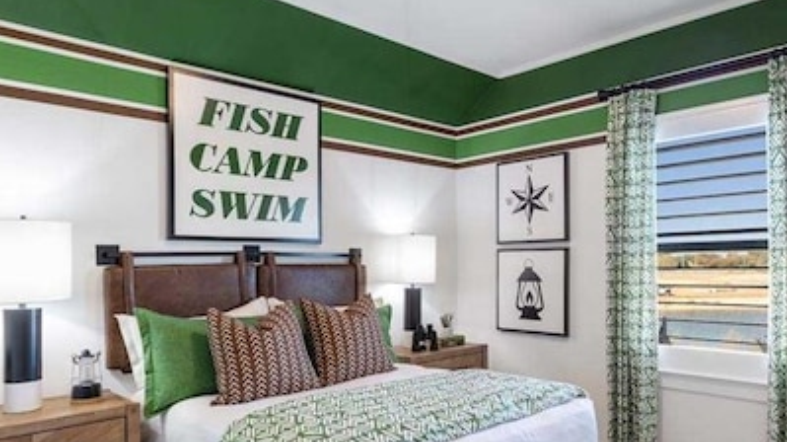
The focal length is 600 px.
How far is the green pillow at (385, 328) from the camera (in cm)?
364.1
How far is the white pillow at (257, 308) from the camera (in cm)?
329.5
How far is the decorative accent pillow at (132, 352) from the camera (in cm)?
288.1
